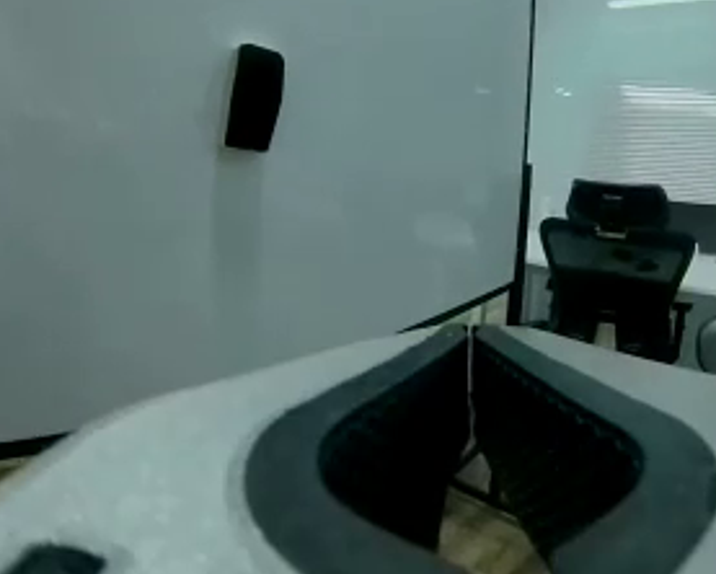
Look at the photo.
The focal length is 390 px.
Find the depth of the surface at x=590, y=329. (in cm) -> approx. 130.7 cm
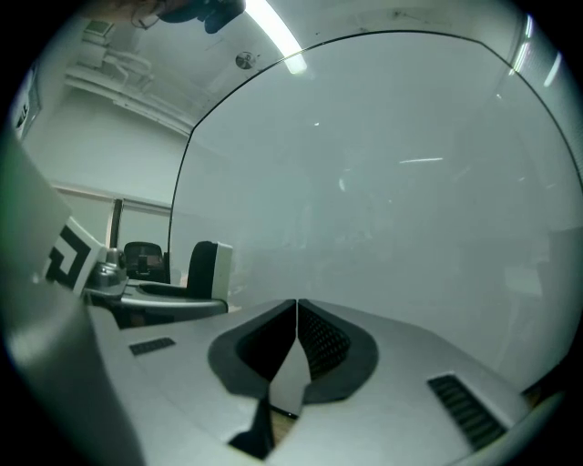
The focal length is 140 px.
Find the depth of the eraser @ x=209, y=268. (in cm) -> approx. 12.5 cm
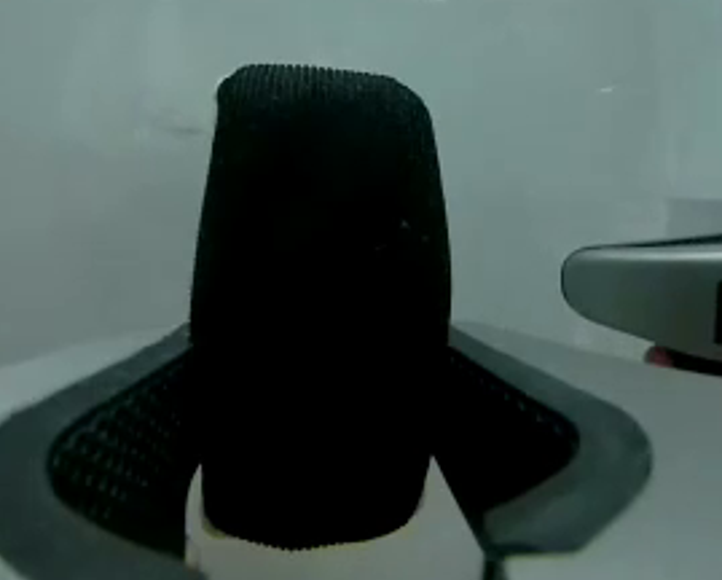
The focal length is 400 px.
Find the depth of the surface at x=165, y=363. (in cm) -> approx. 9.5 cm
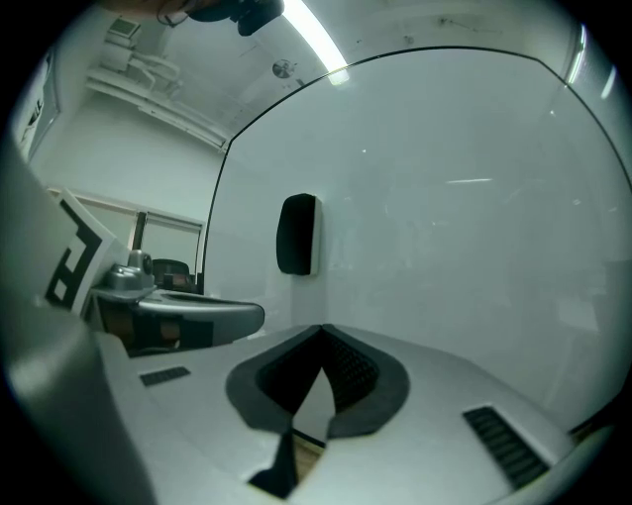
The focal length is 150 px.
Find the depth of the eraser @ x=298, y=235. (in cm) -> approx. 18.7 cm
